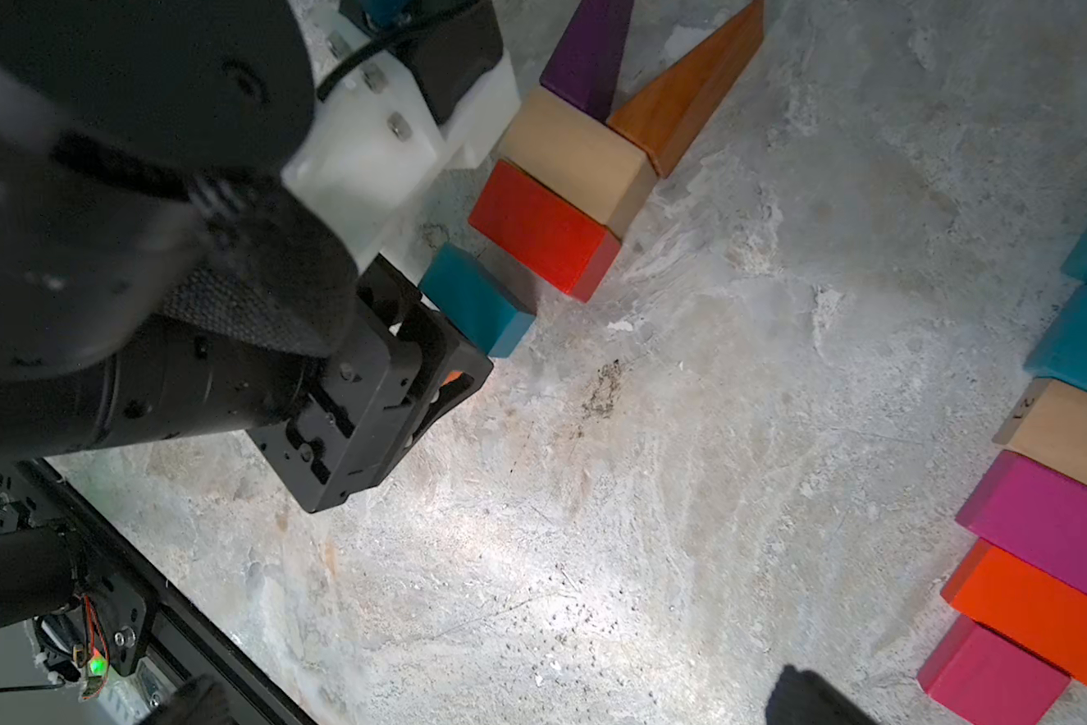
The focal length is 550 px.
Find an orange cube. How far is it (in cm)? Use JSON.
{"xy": [1004, 593], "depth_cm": 18.9}
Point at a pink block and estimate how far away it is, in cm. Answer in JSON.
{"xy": [982, 675], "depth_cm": 19.2}
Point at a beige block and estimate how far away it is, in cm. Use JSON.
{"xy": [594, 168], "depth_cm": 22.4}
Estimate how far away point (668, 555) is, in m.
0.245
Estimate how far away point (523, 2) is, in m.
0.263
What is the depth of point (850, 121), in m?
0.211
